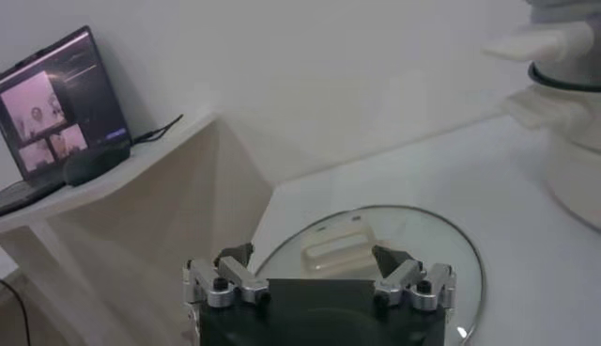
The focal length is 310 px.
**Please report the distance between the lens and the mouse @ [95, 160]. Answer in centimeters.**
44.8 cm

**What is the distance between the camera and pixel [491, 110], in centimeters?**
57.2 cm

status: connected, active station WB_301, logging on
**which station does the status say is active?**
WB_301

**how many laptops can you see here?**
just one

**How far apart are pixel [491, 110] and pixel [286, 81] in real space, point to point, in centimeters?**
39.2 cm

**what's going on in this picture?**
a gripper is held over a round clear glass lid with a cream handle on a white surface, with a laptop on a shelf to the left and part of a pale pot-like item with white handles on the right.

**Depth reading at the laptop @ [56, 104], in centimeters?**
67.2 cm

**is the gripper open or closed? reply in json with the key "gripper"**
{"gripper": "open"}

